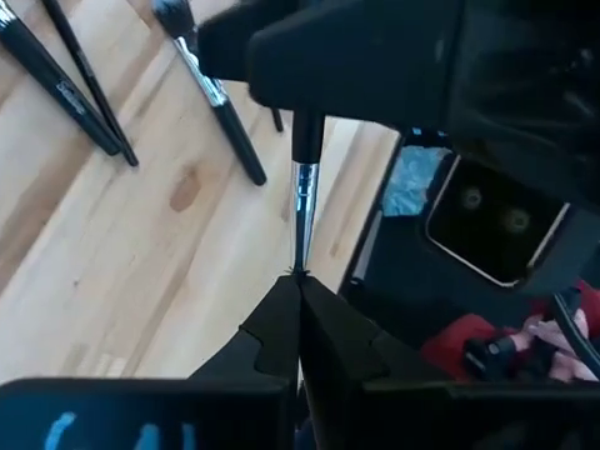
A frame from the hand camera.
The camera is separated from point (556, 124) by 8.8 cm.
Between point (425, 114) and point (556, 124), the distance is 3.0 cm.
From point (358, 114) to point (15, 251) it is 17.8 cm.
From where the picture was taken, point (425, 114) is about 8.0 cm away.
The depth of point (364, 229) is 48.6 cm.
